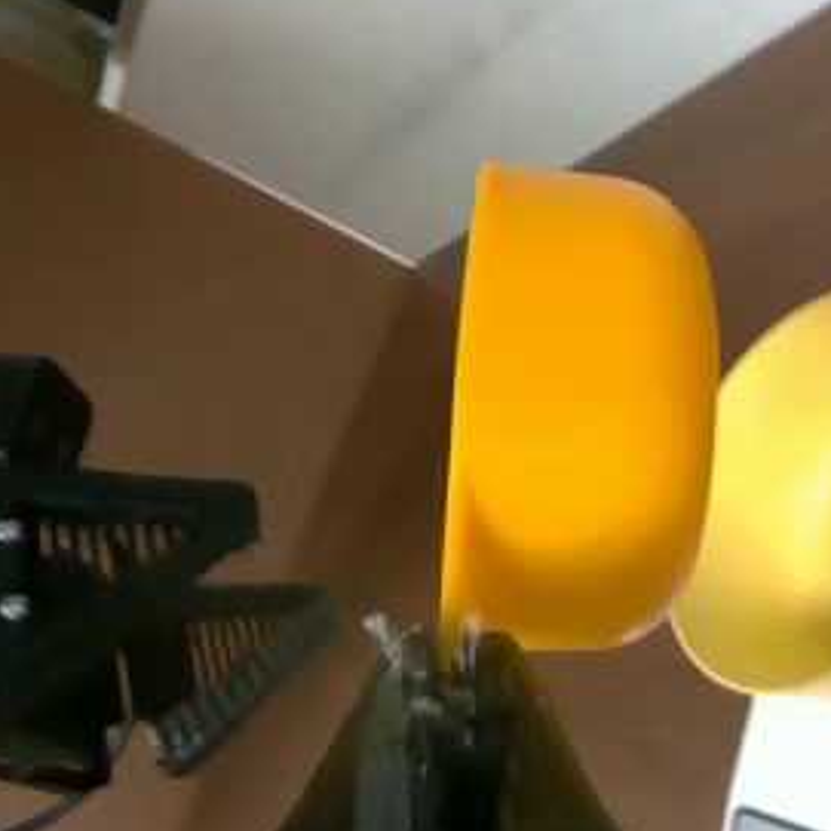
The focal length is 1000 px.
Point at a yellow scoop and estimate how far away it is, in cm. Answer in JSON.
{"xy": [587, 360], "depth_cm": 11.3}
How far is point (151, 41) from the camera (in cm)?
87.6
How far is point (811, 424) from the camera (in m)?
0.326
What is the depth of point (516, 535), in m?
0.110
